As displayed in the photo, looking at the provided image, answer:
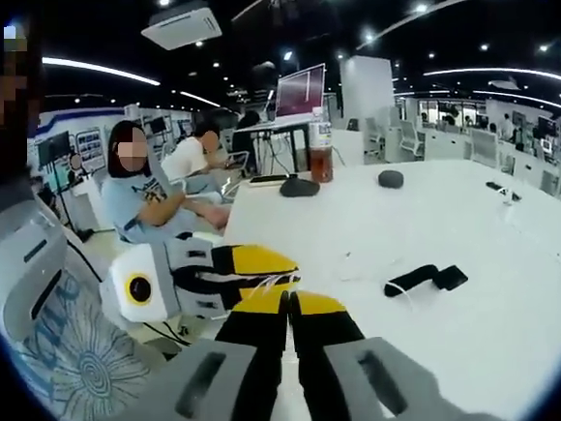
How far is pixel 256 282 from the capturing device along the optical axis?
158 mm

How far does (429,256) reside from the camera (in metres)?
0.231

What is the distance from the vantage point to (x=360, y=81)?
144.43 inches

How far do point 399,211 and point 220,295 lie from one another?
0.365 meters

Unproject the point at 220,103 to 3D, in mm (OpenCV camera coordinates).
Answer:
(-1757, -3042, 5082)

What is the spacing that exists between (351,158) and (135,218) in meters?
2.102

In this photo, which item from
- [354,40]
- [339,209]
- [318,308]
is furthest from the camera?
[354,40]

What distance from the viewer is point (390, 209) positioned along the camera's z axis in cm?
38.0

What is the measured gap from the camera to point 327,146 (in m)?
0.533

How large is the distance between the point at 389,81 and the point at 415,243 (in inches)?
199.27

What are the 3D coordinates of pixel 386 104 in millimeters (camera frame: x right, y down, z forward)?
(2404, -2423, 3751)

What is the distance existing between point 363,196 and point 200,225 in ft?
2.325

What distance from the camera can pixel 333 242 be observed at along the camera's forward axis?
30.8cm

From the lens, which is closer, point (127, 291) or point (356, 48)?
point (127, 291)

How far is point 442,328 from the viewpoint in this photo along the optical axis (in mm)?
131

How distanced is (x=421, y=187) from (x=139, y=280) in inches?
24.31

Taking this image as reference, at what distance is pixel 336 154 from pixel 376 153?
2283mm

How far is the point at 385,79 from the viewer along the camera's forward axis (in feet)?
11.734

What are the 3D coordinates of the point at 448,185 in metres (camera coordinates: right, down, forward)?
(0.499, -0.070, 0.455)

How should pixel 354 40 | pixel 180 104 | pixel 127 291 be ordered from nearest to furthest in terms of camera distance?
pixel 127 291
pixel 354 40
pixel 180 104

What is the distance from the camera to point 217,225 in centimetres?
89.5

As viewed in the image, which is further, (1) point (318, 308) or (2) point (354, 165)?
(2) point (354, 165)

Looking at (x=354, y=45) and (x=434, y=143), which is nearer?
(x=434, y=143)
